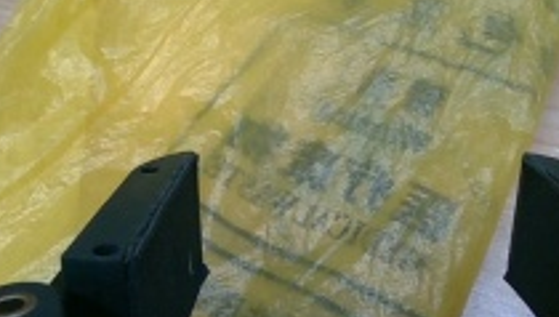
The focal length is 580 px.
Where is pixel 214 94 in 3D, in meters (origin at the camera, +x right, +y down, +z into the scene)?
(-0.016, -0.016, 0.148)

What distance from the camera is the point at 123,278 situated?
6.7 cm

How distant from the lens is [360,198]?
12.9 cm

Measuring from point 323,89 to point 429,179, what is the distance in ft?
0.117

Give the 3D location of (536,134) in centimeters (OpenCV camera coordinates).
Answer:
(6.7, -0.6, 14.8)

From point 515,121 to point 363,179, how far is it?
0.134 feet

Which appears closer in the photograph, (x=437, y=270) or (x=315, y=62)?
(x=437, y=270)

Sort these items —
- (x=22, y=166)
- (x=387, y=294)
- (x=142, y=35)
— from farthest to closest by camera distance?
(x=142, y=35) → (x=22, y=166) → (x=387, y=294)

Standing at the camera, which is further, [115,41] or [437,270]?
[115,41]

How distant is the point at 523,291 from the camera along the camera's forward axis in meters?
0.092

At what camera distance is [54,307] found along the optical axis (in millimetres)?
65

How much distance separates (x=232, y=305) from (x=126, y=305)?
5.1 centimetres

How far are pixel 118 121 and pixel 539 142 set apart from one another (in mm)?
107

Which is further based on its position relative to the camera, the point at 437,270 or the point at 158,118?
the point at 158,118

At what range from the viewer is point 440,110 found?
14.0cm

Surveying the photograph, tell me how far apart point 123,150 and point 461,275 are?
82mm

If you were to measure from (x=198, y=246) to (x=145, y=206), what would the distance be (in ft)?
0.105

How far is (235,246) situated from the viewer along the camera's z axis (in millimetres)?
124

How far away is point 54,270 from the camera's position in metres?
0.123

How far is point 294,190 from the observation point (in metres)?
0.132

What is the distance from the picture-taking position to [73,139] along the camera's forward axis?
0.464ft

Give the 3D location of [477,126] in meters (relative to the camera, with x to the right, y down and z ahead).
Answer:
(0.048, -0.008, 0.137)

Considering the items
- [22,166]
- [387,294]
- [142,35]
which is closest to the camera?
[387,294]
